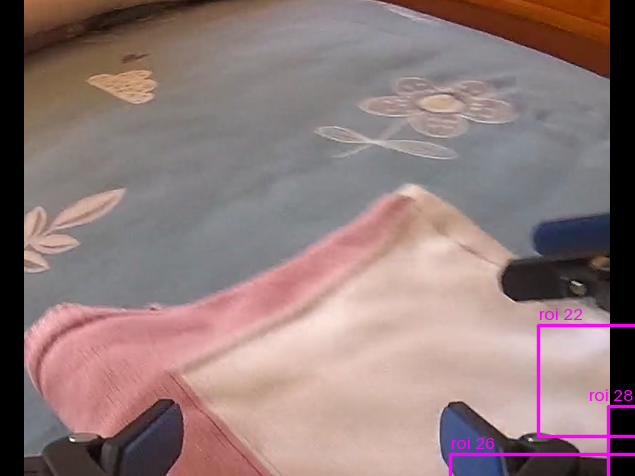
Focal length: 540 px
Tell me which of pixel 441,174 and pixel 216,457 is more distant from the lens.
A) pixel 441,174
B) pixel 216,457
A
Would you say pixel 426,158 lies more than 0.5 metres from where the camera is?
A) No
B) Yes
A
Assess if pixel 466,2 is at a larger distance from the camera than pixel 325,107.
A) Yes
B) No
A
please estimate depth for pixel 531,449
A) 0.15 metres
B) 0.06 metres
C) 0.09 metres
C
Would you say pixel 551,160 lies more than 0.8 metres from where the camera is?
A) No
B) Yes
A
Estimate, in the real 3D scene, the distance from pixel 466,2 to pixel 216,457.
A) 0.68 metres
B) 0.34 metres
A
